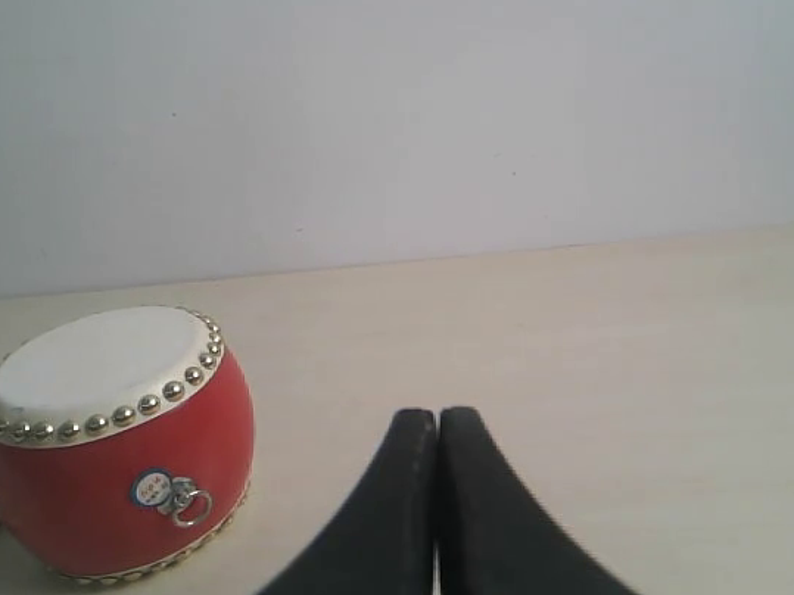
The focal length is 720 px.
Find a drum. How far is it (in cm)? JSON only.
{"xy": [117, 417], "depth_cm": 34.0}
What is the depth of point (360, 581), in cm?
7.0
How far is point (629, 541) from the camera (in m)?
0.37
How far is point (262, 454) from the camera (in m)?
0.46
